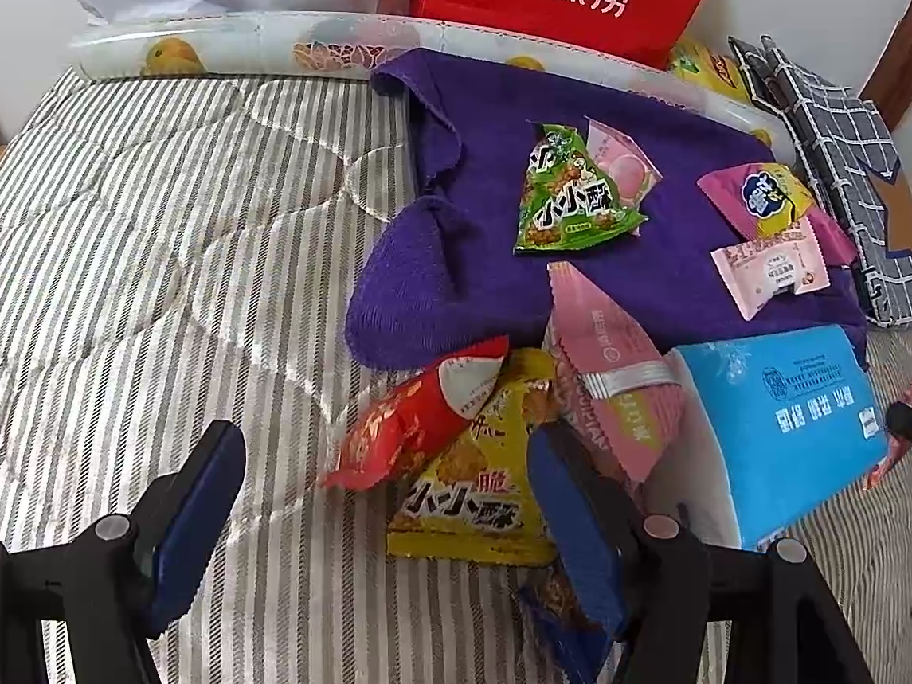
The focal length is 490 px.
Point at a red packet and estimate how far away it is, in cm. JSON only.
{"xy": [410, 426], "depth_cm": 15.0}
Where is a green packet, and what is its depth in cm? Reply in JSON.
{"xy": [569, 202], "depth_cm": 22.7}
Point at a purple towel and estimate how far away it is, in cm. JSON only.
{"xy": [474, 226], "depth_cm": 25.4}
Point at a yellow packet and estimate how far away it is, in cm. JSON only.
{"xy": [466, 490], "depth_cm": 15.5}
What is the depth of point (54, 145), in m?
0.262
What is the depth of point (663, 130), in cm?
32.6
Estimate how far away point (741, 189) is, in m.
0.281
